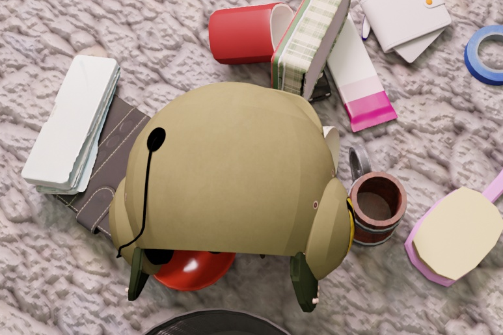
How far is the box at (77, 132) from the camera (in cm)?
80.0
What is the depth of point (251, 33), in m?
0.81
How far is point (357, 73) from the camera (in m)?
0.87
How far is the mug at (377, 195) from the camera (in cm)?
75.7
